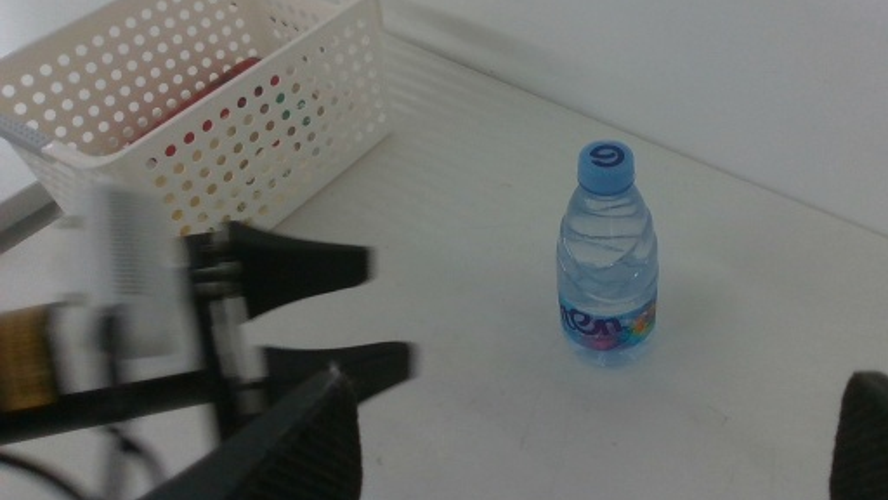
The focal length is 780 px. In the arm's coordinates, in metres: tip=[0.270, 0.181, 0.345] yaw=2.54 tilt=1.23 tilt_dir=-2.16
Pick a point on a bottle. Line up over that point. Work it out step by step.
Bottle: pixel (607, 257)
Where the gripper would land: below the image
Error right in the image ≈ 0.018 m
Error up in the image ≈ 0.269 m
Image right, in the arm's axes = (cos(yaw), sin(yaw)) = (cos(2.54), sin(2.54)) = (-0.824, 0.566)
Image up, in the arm's axes = (-sin(yaw), cos(yaw)) = (-0.566, -0.824)
Move = error right × image right + error up × image up = 0.018 × (-0.824, 0.566) + 0.269 × (-0.566, -0.824) = (-0.167, -0.211) m
New position = tip + move = (0.270, 0.181) + (-0.167, -0.211) = (0.103, -0.030) m
Length of the move = √((-0.167)² + (-0.211)²) = 0.269 m
Lined up before moving (within 0.02 m)? 0.269 ≥ 0.02, so no
